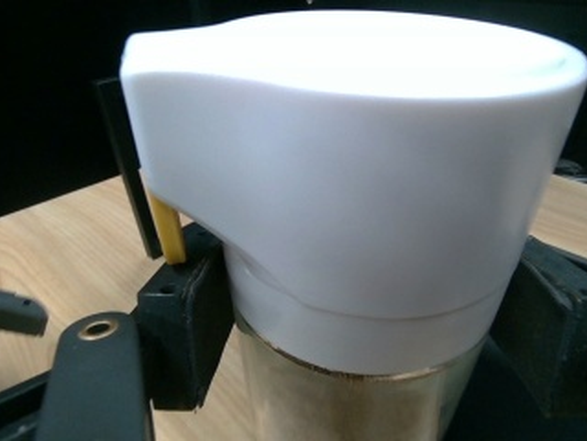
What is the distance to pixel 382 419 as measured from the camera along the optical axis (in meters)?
0.072

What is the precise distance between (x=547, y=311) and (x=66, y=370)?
7.5cm

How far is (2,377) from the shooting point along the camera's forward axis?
228 mm

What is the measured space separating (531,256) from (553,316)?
1.3 cm

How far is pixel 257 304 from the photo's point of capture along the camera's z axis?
2.60 inches

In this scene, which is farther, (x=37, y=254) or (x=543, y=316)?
(x=37, y=254)

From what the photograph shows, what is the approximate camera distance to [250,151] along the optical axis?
4.9 centimetres

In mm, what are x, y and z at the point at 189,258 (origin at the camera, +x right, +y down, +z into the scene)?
(-19, 7, 77)

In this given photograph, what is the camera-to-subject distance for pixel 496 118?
0.042 m

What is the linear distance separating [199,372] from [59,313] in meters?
0.231

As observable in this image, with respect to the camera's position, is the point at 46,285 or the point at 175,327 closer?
the point at 175,327

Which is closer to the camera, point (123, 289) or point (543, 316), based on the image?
point (543, 316)

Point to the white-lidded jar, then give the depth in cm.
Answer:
[347,184], 4.6 cm

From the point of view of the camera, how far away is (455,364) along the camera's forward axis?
0.224 feet

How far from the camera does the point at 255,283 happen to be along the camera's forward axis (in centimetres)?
6.4

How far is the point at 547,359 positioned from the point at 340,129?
0.056 metres

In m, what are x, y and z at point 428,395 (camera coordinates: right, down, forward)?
(0.024, 0.032, 0.070)

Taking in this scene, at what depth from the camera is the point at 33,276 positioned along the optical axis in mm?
291
